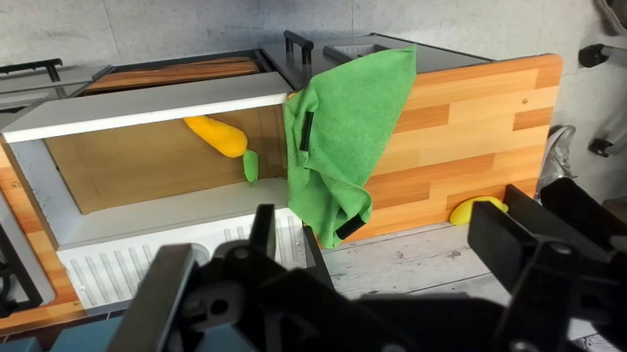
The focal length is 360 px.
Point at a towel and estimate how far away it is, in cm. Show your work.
Location: (357, 117)
Edge pixels: (284, 118), (383, 151)
Size in pixels = sqrt((383 - 284)^2 + (151 - 118)^2) = 104 px
Physical size ≈ 14.1 cm
Distance = focal length * physical size / size in pixels = 360 * 14.1 / 104 = 48.8 cm
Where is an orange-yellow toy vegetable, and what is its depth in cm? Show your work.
Location: (220, 136)
Edge pixels: (218, 151), (239, 129)
Size in pixels = sqrt((239 - 218)^2 + (151 - 129)^2) = 30 px
Physical size ≈ 4.4 cm
Distance = focal length * physical size / size in pixels = 360 * 4.4 / 30 = 52.8 cm
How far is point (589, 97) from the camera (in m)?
1.213
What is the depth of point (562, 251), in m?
0.106
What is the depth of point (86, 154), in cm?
51.0
